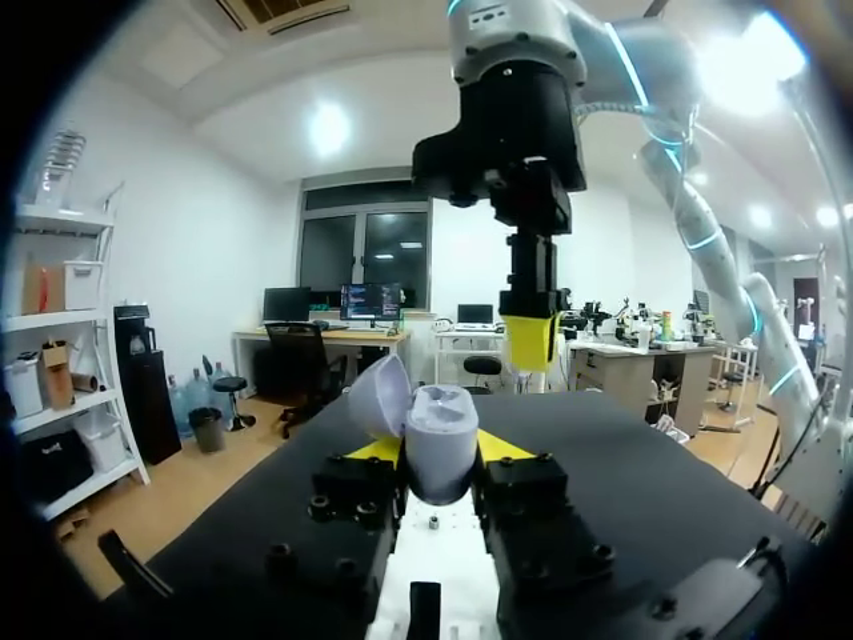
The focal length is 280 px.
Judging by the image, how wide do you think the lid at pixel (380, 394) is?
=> Close to 2.5 centimeters.
